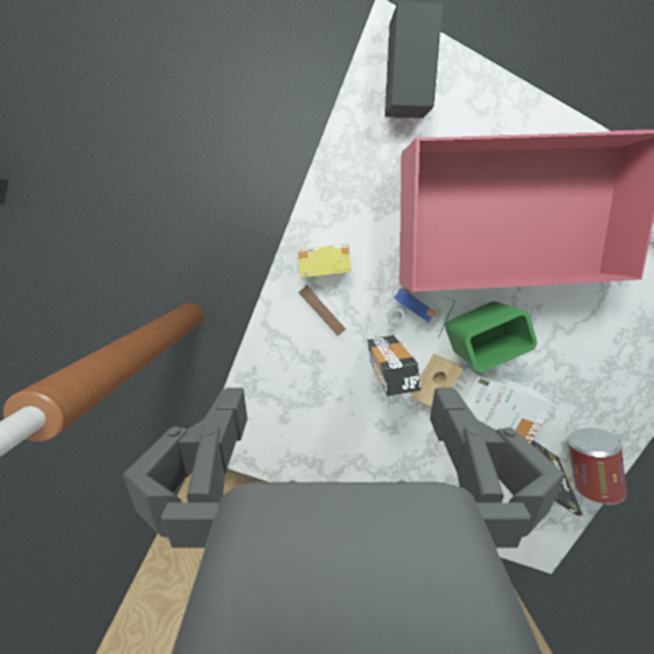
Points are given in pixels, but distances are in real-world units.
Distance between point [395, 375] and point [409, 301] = 0.142 m
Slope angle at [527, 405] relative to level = 0 degrees
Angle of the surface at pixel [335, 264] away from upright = 90 degrees
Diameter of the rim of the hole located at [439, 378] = 0.023 m
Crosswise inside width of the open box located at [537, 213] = 0.184 m
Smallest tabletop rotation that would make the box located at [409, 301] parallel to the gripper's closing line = 34 degrees
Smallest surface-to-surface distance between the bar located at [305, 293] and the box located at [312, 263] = 0.015 m
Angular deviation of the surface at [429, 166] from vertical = 90 degrees
